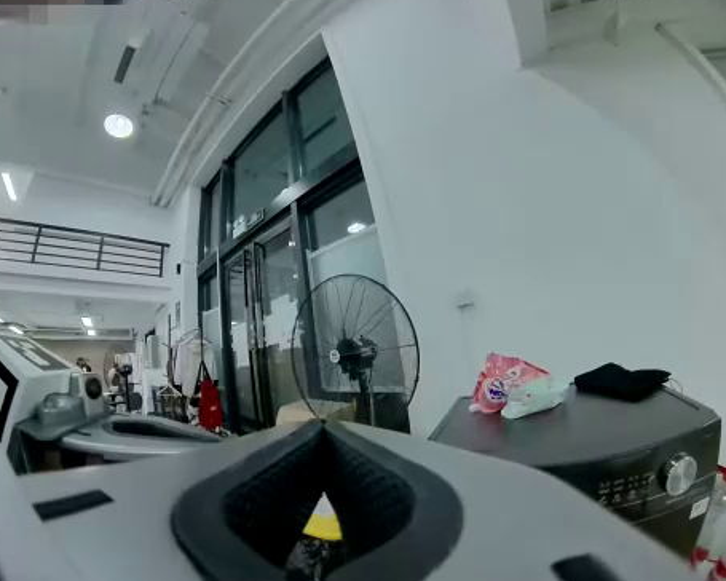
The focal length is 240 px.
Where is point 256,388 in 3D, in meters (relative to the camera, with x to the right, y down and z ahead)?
(-1.136, 1.067, 2.297)

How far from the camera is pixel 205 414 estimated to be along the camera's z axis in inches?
84.21

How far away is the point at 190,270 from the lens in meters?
3.426

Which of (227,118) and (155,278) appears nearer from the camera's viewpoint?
(227,118)

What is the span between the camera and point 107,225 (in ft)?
9.897

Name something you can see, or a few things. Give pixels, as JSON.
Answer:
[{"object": "machine", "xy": [608, 450]}]

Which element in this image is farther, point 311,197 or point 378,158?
point 311,197

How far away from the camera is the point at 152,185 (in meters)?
3.725

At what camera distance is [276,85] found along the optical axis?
8.828 feet

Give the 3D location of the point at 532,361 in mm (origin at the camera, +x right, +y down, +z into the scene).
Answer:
(763, 302, 963)

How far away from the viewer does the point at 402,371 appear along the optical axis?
1394 millimetres

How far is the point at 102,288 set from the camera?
2826 mm

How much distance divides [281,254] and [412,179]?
157.7 cm

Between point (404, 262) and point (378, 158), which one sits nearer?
point (404, 262)

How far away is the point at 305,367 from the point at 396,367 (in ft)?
3.116

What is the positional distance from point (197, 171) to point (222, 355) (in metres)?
3.396

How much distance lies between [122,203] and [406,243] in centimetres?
566.1

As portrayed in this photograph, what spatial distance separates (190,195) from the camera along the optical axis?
12.146 ft
